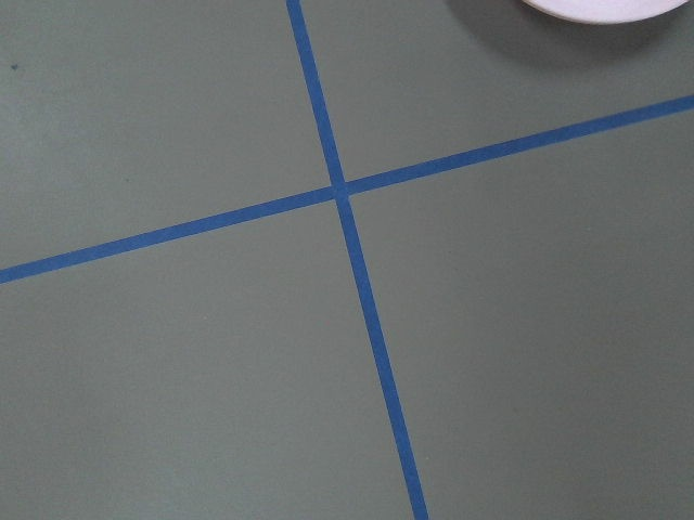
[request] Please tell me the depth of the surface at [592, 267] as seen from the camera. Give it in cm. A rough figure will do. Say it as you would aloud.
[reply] thirty-seven centimetres
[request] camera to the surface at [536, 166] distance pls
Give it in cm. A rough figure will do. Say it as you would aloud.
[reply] thirty-seven centimetres
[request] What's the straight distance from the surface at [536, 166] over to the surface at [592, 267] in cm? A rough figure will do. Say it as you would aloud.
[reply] nine centimetres
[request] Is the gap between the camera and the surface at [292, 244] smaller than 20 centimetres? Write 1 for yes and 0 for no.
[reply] 0
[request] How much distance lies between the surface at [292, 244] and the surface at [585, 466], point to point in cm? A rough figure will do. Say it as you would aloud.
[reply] twenty-seven centimetres
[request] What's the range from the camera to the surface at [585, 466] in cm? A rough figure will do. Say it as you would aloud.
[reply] thirty-seven centimetres
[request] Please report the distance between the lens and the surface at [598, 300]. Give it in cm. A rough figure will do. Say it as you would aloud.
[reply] thirty-seven centimetres
